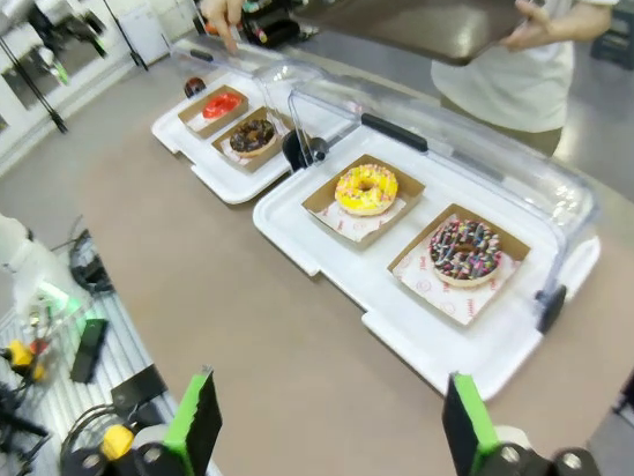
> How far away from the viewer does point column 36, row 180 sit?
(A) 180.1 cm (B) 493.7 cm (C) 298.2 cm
C
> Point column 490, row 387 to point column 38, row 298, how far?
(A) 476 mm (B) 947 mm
B
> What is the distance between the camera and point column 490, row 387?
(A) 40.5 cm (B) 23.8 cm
A
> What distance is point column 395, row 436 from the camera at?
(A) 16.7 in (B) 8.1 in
A
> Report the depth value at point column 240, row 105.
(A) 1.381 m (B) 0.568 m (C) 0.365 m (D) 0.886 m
D
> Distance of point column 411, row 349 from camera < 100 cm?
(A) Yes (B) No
A
